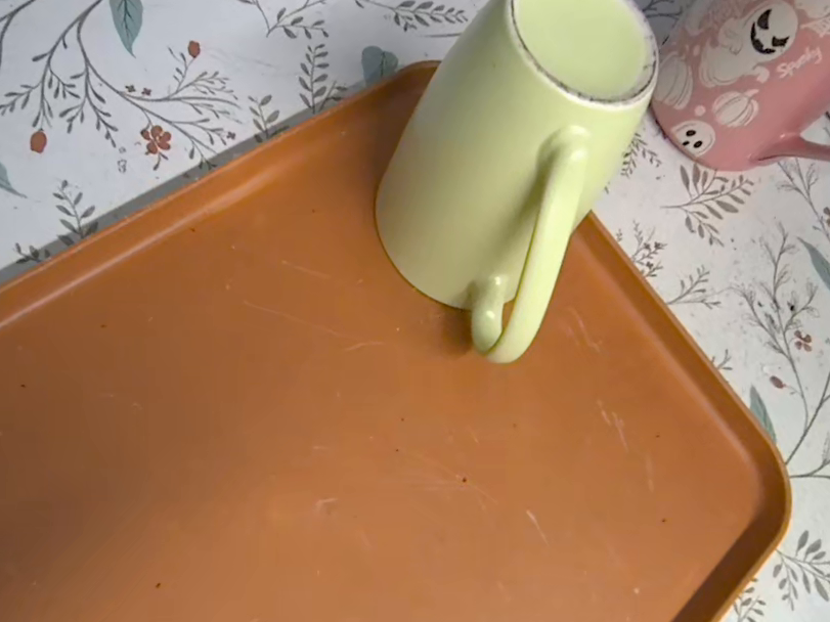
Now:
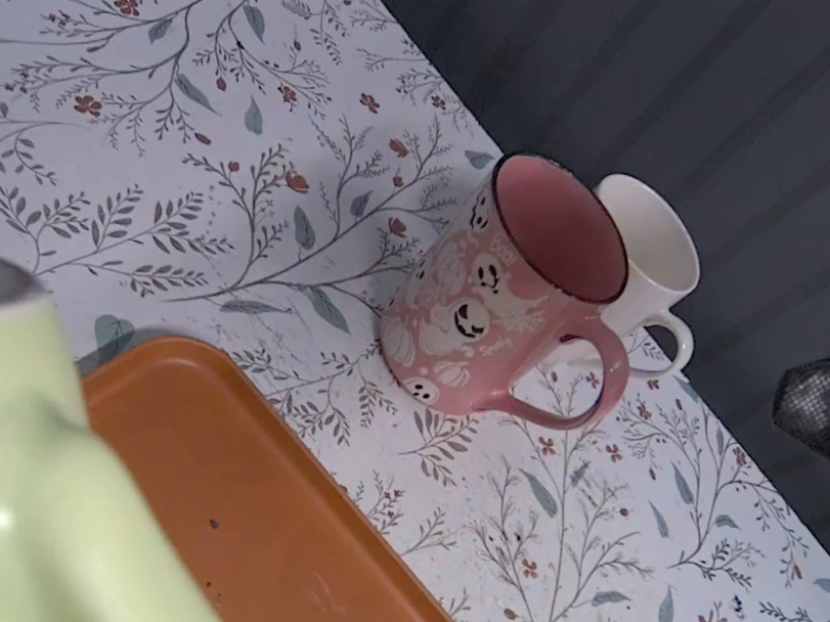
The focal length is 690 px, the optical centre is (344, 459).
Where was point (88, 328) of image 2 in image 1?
[356, 58]
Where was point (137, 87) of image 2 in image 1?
out of view
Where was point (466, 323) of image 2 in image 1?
[765, 36]
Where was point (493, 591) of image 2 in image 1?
[759, 357]
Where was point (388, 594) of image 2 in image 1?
[645, 339]
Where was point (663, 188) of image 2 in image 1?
out of view
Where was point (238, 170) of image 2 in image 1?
out of view
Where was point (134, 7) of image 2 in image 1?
out of view
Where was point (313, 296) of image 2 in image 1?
hidden
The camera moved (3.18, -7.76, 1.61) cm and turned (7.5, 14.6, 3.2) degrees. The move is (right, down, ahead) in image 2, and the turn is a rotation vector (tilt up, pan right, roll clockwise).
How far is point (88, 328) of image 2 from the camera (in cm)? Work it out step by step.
In image 1: (356, 58)
Lens distortion: small, but non-square pixels can throw off triangulation
Depth by eye: about 33.1 cm
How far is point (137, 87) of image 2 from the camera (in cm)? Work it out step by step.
In image 1: out of view, so can't triangulate
Depth by eye: about 40.6 cm
